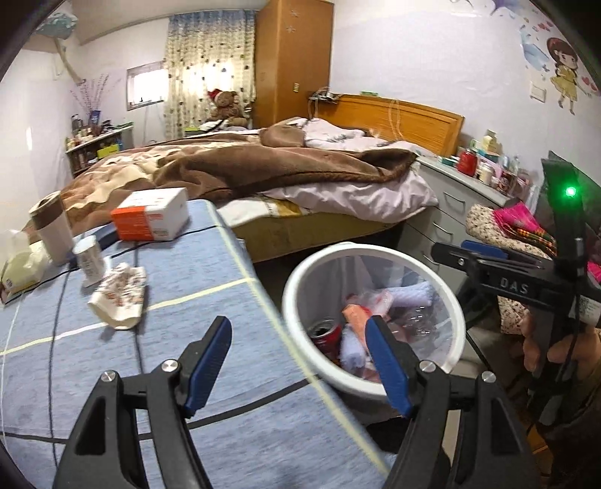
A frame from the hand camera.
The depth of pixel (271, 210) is 70 cm.
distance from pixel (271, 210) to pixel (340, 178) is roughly 26 cm
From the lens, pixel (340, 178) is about 74 cm away.
